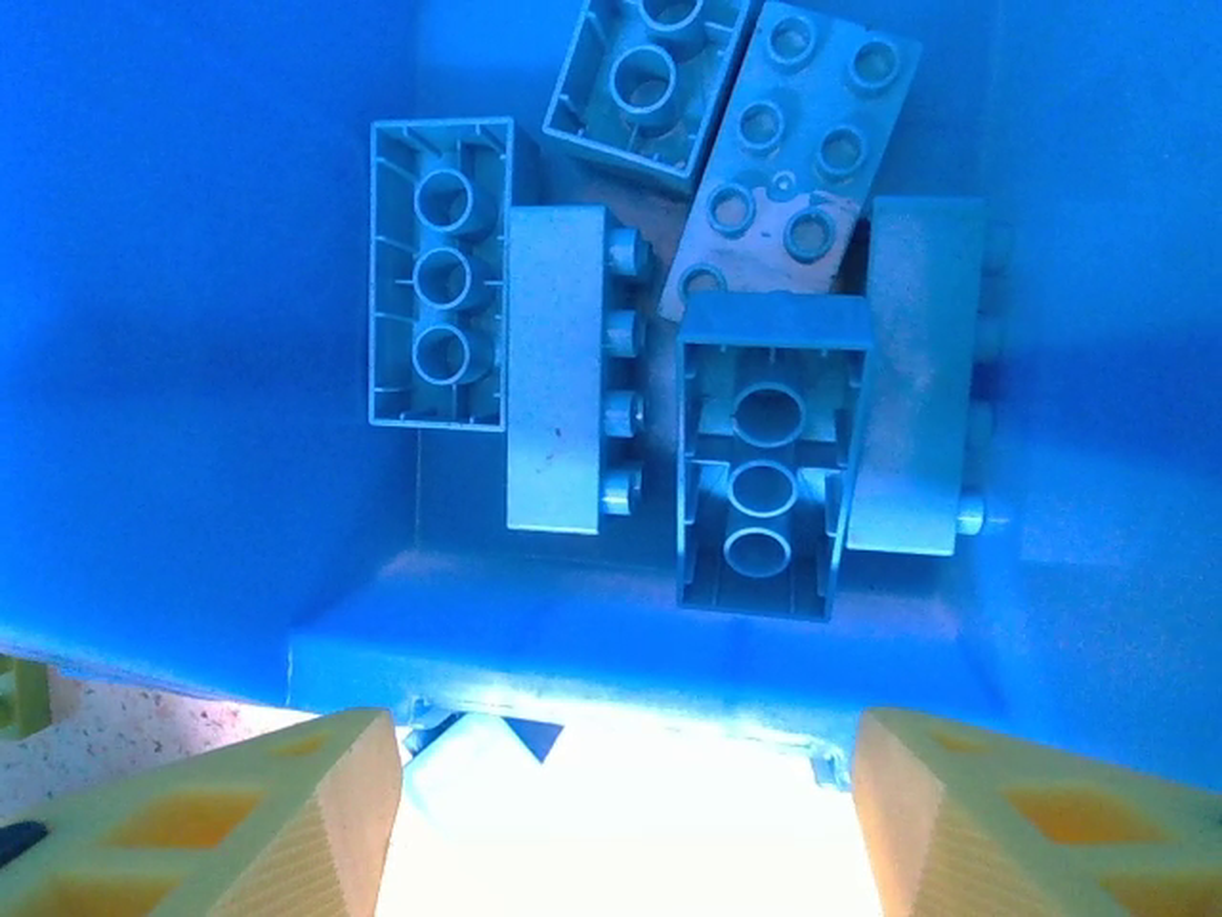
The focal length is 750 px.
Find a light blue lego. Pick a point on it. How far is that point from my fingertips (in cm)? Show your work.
Where the fingertips would meet: pixel (624, 744), depth ≈ 9.3 cm
Light blue lego: pixel (652, 65), depth ≈ 14.9 cm
Ahead = object depth - fingertip depth = 14.9 - 9.3 = 5.6 cm
Right of the fingertips ≈ 0.6 cm
Down from the fingertips ≈ -11.5 cm
Total distance = √(ahead² + right² + down²) = √(5.6² + 0.6² + (-11.5)²) = 12.8 cm
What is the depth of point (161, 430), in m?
0.108
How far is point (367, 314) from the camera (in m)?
0.156
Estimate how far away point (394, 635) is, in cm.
14.1
